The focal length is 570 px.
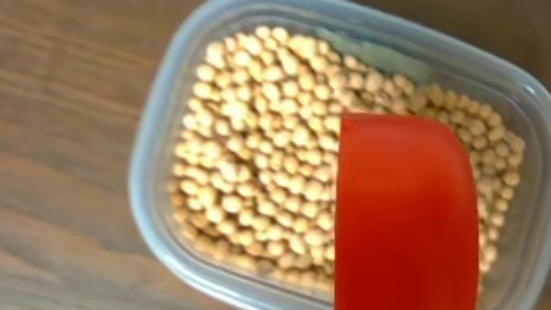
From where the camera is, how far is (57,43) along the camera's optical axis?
0.953 feet

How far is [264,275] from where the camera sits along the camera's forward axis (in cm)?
22.0

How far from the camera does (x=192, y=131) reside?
0.226 meters

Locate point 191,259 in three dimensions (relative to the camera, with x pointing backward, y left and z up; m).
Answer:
(-0.212, 0.031, -0.039)

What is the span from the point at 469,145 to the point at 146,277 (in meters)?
0.163

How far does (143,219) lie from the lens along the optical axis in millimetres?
211

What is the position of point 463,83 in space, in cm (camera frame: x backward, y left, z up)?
(-23.3, -7.8, 2.9)

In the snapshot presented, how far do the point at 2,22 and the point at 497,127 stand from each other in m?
0.235

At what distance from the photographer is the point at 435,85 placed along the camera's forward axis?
0.236m

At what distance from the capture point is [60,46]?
0.290 m

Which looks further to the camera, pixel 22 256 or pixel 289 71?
pixel 22 256

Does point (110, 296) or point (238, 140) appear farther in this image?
point (110, 296)

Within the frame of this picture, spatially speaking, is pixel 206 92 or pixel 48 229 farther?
pixel 48 229

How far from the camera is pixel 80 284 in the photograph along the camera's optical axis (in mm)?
276

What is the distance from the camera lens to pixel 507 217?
0.758 feet

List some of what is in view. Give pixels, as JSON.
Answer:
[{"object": "red scoop", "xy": [405, 245]}]

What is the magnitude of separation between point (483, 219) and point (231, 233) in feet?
0.347

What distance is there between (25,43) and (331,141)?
161 mm
